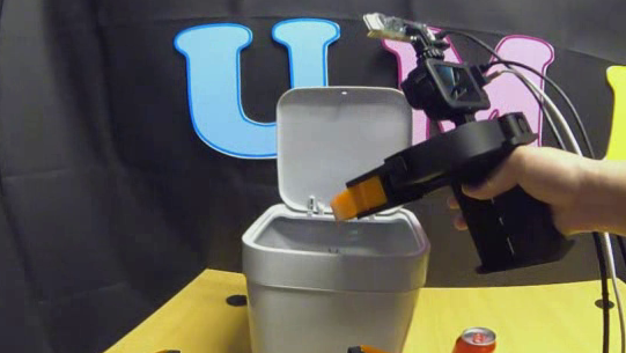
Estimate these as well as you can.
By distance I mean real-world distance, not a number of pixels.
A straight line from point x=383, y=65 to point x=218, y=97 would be 33.9cm long.
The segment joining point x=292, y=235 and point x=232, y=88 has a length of 35.6cm.
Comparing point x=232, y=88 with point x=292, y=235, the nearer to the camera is point x=292, y=235.
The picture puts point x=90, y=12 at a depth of 68.0cm.
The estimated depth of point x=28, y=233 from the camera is 66.7cm.
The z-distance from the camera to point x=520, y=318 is 65.3cm.
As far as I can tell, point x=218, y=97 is 71.7cm from the camera.
